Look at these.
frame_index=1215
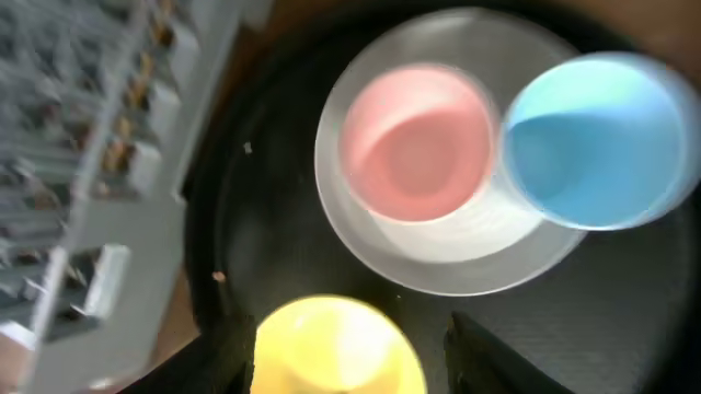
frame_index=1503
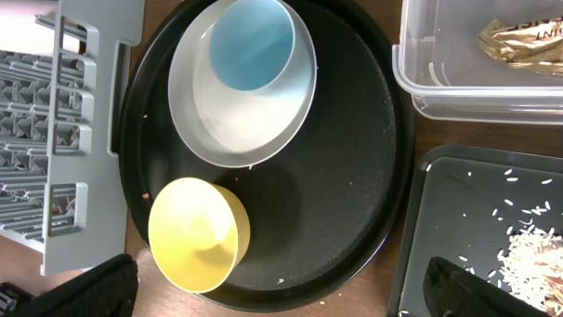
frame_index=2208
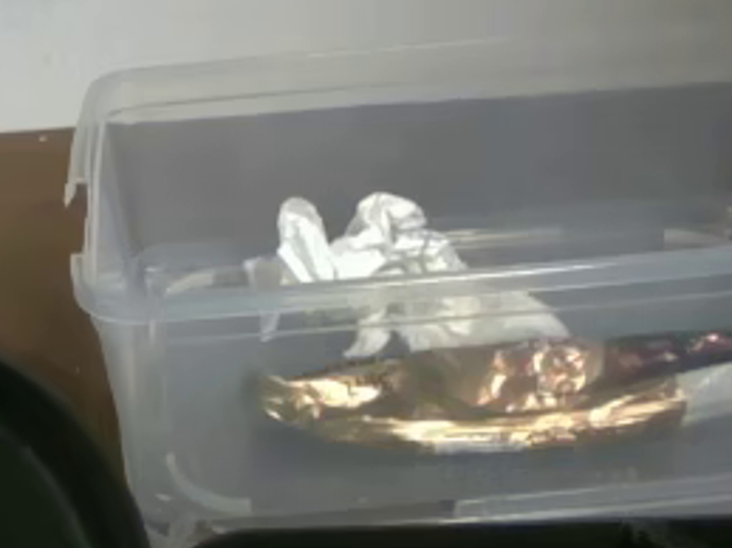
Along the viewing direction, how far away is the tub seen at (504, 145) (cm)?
44.6

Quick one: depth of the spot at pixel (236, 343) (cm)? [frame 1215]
8.1

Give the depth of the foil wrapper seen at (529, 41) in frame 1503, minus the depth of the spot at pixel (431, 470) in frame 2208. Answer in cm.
-10.4

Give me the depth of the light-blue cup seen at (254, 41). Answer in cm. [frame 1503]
27.2

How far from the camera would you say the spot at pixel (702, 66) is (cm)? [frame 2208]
45.3

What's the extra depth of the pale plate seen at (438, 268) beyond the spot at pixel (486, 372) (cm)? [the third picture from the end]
18.0

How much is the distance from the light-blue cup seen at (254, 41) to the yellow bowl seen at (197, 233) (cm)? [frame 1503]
22.9

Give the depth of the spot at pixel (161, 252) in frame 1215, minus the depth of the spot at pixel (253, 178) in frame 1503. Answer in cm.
-6.4

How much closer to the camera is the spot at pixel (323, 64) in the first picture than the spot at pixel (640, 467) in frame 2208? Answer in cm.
6.0

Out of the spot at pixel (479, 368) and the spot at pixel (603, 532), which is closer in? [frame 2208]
spot at pixel (603, 532)

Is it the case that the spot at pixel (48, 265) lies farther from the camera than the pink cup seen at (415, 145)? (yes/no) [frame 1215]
yes

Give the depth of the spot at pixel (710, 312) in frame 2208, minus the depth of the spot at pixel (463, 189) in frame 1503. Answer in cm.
3.9

